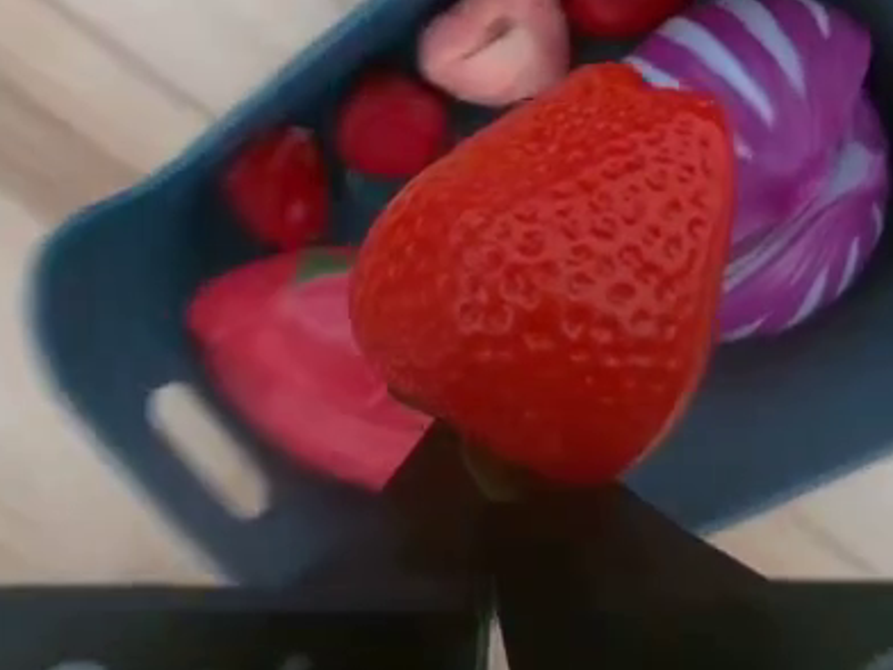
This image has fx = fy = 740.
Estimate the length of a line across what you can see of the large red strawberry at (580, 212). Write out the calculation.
Physical size ≈ 4.5 cm
Opposite edges: (467, 439), (646, 82)
Size in pixels = √((646 − 467)² + (439 − 82)²) = 399 px
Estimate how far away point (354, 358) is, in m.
0.138
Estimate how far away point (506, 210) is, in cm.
7.9
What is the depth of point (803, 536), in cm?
18.8
